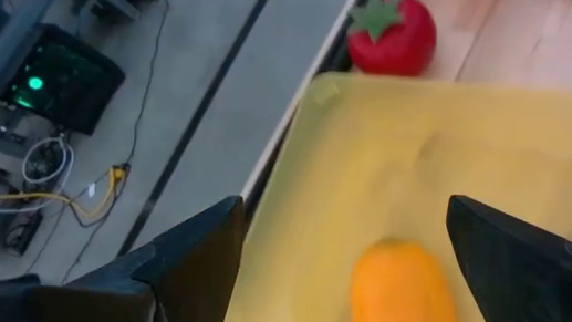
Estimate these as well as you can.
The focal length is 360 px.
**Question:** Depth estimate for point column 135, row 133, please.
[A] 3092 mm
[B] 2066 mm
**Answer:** B

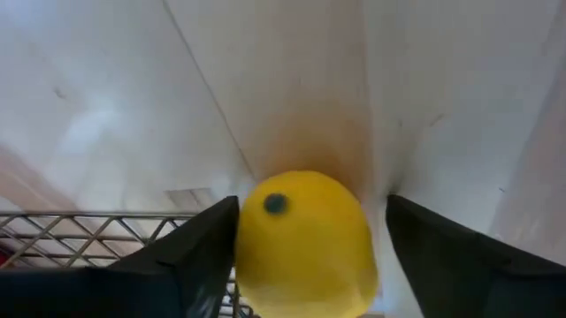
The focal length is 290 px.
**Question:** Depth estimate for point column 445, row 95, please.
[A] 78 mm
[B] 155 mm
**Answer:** A

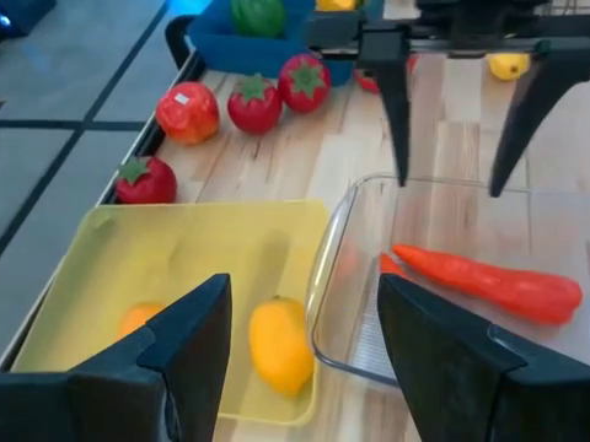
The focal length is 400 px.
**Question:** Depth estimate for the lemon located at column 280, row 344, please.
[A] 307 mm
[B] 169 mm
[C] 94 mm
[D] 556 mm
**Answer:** A

